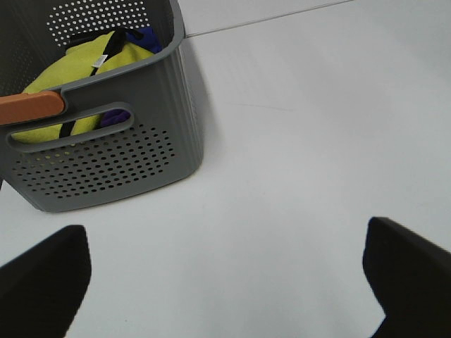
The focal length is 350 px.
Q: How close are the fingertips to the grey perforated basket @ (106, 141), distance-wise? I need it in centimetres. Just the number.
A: 26.3
